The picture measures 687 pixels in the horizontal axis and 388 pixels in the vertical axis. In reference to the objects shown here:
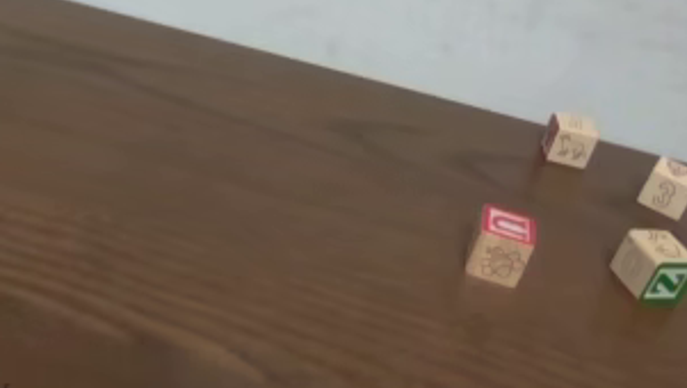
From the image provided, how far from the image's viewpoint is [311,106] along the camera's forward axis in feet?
1.816

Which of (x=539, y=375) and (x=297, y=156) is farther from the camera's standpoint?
(x=297, y=156)

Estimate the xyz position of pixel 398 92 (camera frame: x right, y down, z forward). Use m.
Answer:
(0.043, -0.083, 0.610)

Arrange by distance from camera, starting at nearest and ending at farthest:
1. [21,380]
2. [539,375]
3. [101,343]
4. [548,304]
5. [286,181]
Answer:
[21,380]
[101,343]
[539,375]
[548,304]
[286,181]

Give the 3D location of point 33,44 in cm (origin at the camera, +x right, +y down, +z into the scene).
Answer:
(-23.0, -11.1, 53.2)

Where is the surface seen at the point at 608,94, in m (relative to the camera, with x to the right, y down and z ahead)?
(0.209, -0.079, 0.602)

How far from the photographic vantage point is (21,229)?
0.363 metres

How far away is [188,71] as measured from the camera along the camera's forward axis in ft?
1.820

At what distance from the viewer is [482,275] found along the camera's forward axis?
42.1cm

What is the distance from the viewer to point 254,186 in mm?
447

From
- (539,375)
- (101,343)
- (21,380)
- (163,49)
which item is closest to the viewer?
(21,380)

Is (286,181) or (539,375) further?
(286,181)

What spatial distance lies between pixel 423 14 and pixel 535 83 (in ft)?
0.348

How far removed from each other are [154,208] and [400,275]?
0.140m

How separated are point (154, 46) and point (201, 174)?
0.181 meters

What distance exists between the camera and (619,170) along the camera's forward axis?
0.586 m

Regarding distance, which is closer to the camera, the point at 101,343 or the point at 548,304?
the point at 101,343

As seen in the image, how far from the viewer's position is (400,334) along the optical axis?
368 millimetres

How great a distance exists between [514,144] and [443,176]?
9.6cm

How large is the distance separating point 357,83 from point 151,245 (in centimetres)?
28.2

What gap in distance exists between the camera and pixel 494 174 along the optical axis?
0.530 metres

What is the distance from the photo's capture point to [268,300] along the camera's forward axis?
365 millimetres

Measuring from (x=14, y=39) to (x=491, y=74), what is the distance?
0.370 metres
